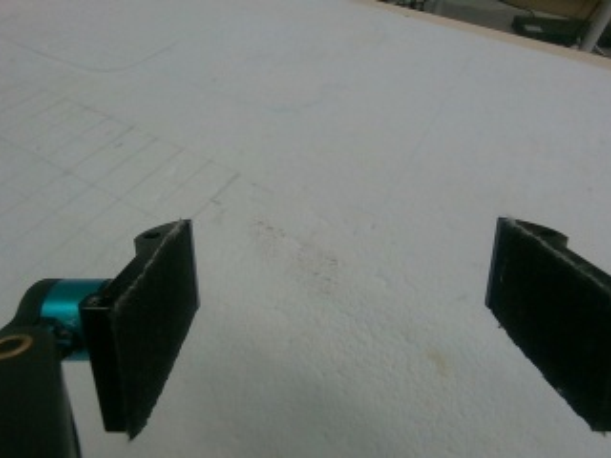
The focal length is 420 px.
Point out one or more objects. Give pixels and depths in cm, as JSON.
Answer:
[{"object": "mat", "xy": [325, 189], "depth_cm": 21.6}]

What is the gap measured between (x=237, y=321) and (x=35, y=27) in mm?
322

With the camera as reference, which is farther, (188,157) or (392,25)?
(392,25)

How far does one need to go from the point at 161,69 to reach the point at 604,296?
29.5 cm

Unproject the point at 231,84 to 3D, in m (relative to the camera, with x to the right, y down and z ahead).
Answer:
(-0.050, -0.098, 0.280)

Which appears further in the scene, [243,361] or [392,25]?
[392,25]

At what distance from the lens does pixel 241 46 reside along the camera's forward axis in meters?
0.320

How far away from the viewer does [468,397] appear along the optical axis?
14.8cm

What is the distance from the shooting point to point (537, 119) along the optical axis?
0.273m

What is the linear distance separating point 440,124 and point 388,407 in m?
0.183

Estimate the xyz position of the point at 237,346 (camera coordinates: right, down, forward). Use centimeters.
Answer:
(-2.6, 4.4, 15.6)

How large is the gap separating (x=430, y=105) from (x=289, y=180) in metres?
0.122

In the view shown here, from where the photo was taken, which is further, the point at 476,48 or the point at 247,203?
the point at 476,48

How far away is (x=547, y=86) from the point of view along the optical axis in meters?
0.304

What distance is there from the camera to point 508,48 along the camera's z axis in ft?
1.121

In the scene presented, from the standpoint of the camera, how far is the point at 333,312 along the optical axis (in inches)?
6.61

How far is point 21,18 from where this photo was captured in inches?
13.31

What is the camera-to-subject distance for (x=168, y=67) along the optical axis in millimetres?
292
